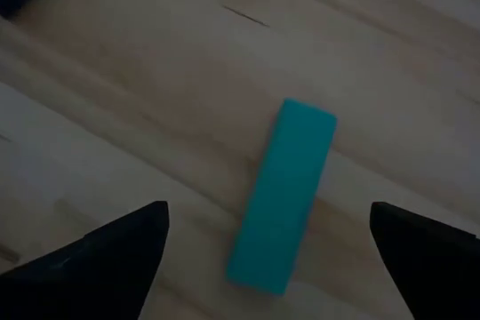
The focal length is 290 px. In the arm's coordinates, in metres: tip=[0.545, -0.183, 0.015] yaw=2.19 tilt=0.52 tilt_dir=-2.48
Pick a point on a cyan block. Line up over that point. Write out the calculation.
Cyan block: at (283, 194)
Going straight down, the gripper lands at: (270, 210)
Gap right in the image ~ 0.005 m
Gap up in the image ~ 0.007 m
Image right, in the arm's axes = (cos(yaw), sin(yaw)) = (cos(2.19), sin(2.19)) = (-0.580, 0.814)
Image up, in the arm's axes = (-sin(yaw), cos(yaw)) = (-0.814, -0.580)
Move = gap right * image right + gap up * image up = 0.005 * (-0.580, 0.814) + 0.007 * (-0.814, -0.580) = (-0.009, 0.000) m
Target = tip + move = (0.545, -0.183) + (-0.009, 0.000) = (0.536, -0.183) m
Distance to move = sqrt((-0.009)**2 + 0.000**2) = 0.009 m
Lined up before moving (within 0.02 m)? 0.009 < 0.02, so yes
